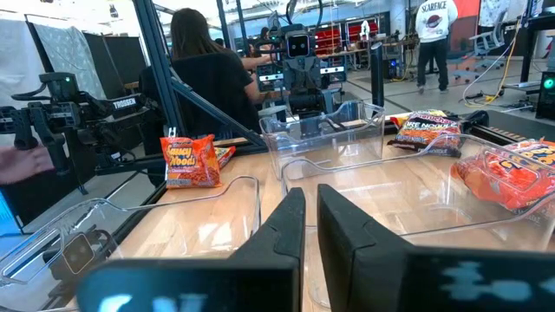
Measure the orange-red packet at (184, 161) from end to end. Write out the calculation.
True span ≈ 11.4 cm
Endpoints: (167, 163), (216, 160)
Apparent span = √((216 - 167)² + (163 - 160)²) = 49 px
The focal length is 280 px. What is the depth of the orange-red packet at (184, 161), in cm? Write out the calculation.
Depth = focal length × true span / apparent span = 280 × 11.4 / 49 = 65.1 cm
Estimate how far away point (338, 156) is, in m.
0.594
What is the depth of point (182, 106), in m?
0.782
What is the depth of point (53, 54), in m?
2.914
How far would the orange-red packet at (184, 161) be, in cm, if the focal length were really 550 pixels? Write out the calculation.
Depth = focal length × true span / apparent span = 550 × 11.4 / 49 = 128.0 cm
